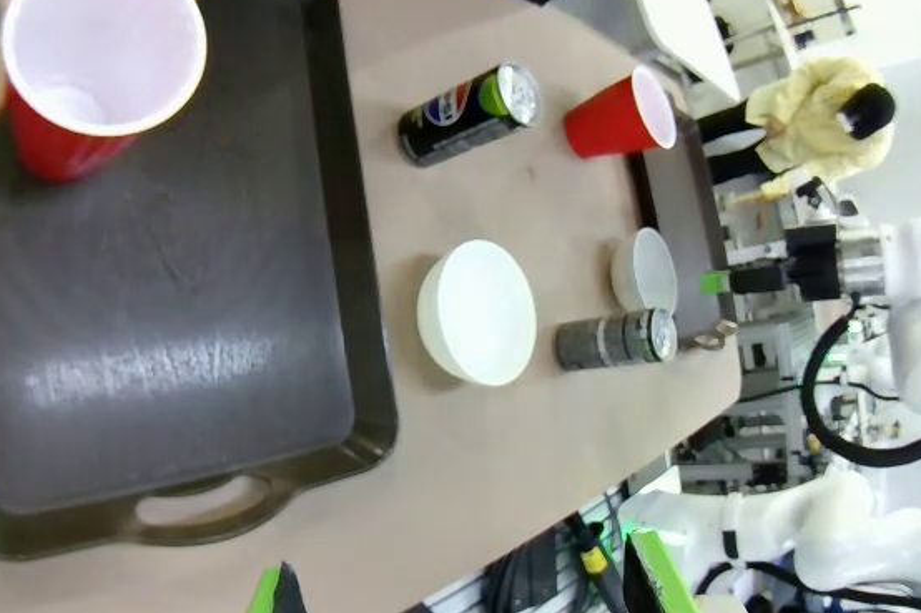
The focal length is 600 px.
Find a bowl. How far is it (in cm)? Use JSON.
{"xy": [476, 298], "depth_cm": 44.9}
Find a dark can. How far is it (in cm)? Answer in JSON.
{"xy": [494, 105], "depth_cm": 40.9}
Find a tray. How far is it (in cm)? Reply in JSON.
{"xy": [158, 326], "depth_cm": 32.3}
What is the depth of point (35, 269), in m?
0.273
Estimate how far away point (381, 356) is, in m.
0.409
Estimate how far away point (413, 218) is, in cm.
47.9
